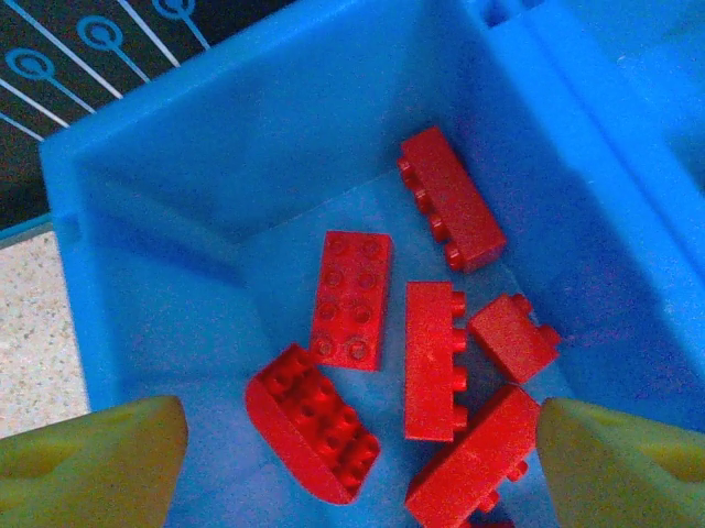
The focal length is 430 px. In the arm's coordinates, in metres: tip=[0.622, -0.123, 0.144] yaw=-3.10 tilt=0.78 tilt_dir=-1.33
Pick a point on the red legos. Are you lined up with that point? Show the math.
Red legos: pixel (353, 297)
Where the gripper would land if lowered vertically: (398, 406)
Gap right in the picture ~ -0.021 m
Gap up in the picture ~ 0.047 m
Picture right, in the arm's axes = (cos(yaw), sin(yaw)) = (cos(-3.10), sin(-3.10)) = (-0.999, -0.042)
Picture up, in the arm's axes = (-sin(yaw), cos(yaw)) = (0.042, -0.999)
Move = gap right * picture right + gap up * picture up = -0.021 * (-0.999, -0.042) + 0.047 * (0.042, -0.999) = (0.023, -0.046) m
Goal = tip + move = (0.622, -0.123) + (0.023, -0.046) = (0.645, -0.169) m
Distance to move = sqrt(0.023**2 + (-0.046)**2) = 0.051 m
Lined up (within 0.02 m)? 0.051 >= 0.02, so no
